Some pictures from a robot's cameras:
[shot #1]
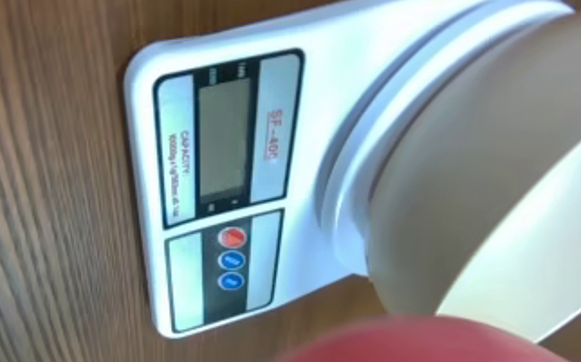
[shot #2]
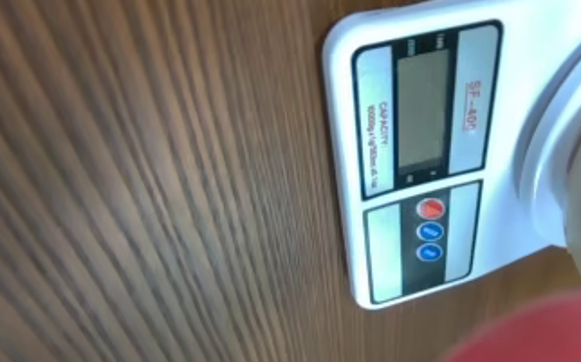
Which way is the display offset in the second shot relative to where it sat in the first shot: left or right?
right
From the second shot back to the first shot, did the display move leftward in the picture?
yes
